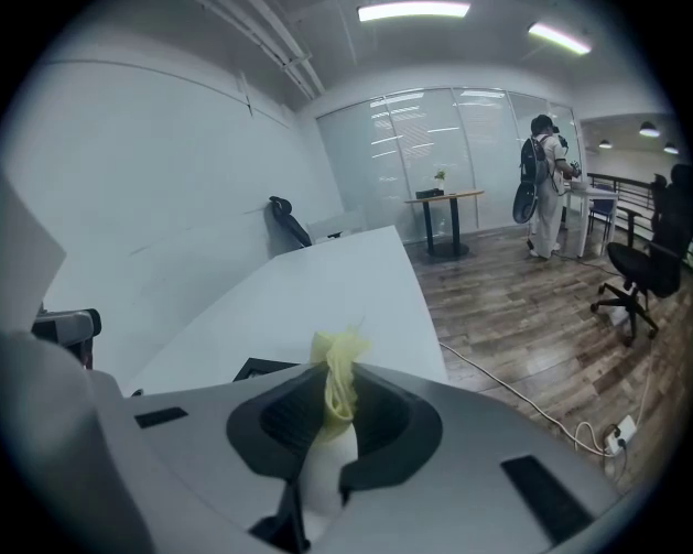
Find the depth of the spot at 417,215. Answer: about 2.36 m
Is it the case that the spot at 332,174 lies farther from the camera than the spot at 299,301? Yes or no? Answer: yes
Give the pixel coordinates of the yellow cloth. Answer: 340,352
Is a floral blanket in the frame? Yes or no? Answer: no
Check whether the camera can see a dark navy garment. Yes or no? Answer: no
